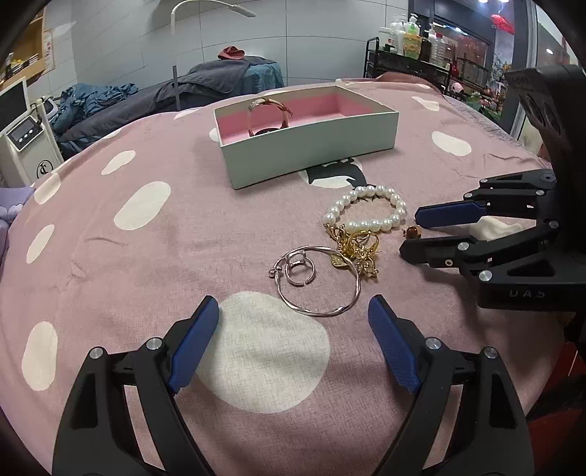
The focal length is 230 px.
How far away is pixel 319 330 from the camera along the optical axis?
4.14 inches

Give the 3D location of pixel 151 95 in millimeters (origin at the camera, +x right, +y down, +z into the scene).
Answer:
(-628, -629, 708)

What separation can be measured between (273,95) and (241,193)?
186 millimetres

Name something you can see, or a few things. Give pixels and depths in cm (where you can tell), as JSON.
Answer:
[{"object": "watch", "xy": [269, 115], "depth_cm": 30.4}, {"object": "pale green box", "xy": [311, 150], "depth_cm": 21.1}, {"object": "ring", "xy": [299, 269]}, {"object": "silver bangle", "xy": [319, 282]}]

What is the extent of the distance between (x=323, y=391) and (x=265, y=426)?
33 millimetres

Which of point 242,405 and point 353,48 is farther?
point 353,48

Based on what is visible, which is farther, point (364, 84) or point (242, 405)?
point (364, 84)

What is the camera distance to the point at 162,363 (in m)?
0.060

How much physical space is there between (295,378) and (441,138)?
34.3 cm

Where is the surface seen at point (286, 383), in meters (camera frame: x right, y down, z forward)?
(-0.003, 0.068, 0.088)

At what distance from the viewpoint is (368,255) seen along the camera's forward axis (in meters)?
0.141

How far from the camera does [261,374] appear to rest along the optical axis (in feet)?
0.298

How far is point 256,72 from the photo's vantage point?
75.2 cm

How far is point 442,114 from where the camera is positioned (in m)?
0.322

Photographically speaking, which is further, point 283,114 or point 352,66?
point 352,66

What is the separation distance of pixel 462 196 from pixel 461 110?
47.7 centimetres

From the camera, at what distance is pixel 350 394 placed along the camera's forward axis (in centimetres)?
8.4

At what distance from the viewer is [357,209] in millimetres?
179
